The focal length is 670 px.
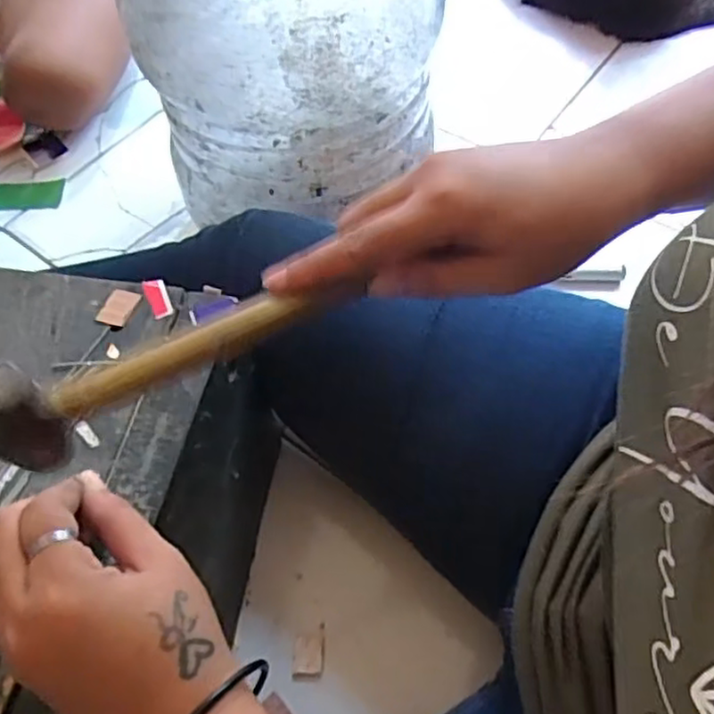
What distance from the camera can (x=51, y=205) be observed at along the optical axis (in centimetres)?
72.5

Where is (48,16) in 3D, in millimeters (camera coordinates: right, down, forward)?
(-321, -354, 669)

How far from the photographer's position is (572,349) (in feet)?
1.33

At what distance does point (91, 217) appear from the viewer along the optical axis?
28.18 inches

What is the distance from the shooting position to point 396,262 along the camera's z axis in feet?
0.88

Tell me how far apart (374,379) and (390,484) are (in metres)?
0.07

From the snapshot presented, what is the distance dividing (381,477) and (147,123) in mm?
527

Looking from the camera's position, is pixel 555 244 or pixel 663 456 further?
pixel 555 244

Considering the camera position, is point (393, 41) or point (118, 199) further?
point (118, 199)

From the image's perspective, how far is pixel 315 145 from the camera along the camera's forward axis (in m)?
0.48

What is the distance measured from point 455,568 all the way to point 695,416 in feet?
0.93

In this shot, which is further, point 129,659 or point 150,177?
point 150,177

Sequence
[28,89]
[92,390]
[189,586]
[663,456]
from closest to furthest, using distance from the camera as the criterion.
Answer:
[663,456] → [92,390] → [189,586] → [28,89]

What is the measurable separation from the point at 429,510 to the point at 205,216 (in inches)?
12.33

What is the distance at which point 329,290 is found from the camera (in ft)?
0.89

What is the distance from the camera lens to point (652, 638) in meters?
0.19

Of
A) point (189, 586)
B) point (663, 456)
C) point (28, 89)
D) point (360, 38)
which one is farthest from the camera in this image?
point (28, 89)

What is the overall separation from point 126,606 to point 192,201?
39.8 cm

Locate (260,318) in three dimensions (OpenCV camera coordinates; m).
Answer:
(-0.038, -0.016, 0.267)

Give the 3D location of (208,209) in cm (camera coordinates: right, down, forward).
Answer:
(-12.8, -12.7, 56.7)

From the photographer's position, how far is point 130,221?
71.2 centimetres

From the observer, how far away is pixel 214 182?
53.4 centimetres

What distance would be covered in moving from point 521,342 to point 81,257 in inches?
19.04
